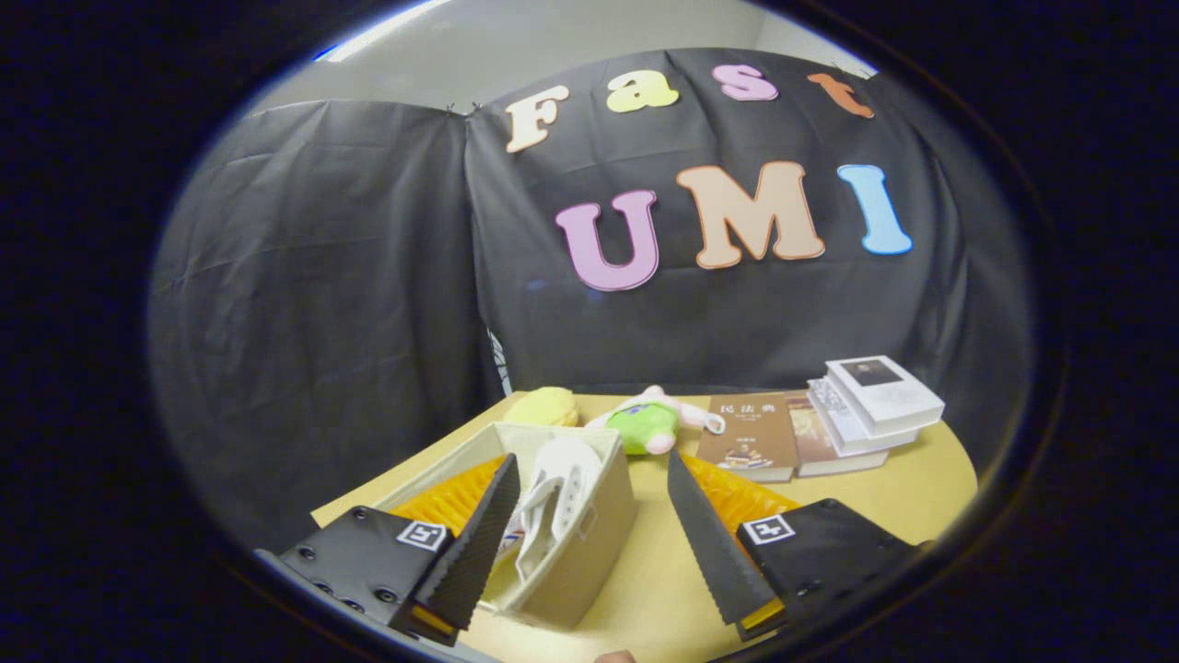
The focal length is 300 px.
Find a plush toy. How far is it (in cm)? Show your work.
Location: (546, 408)
Opposite edges: (512, 406), (576, 406)
Span in the image = 576 - 512 = 64 px
Real span ≈ 13.1 cm
Distance from the camera = focal length · real span / span in the image = 300 · 13.1 / 64 = 61.4 cm
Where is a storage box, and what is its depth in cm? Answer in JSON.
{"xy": [578, 555], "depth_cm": 19.2}
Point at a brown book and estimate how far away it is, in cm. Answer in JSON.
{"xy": [751, 449], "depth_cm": 40.5}
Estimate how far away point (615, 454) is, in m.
0.295
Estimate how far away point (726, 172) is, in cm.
63.6
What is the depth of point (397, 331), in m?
0.729
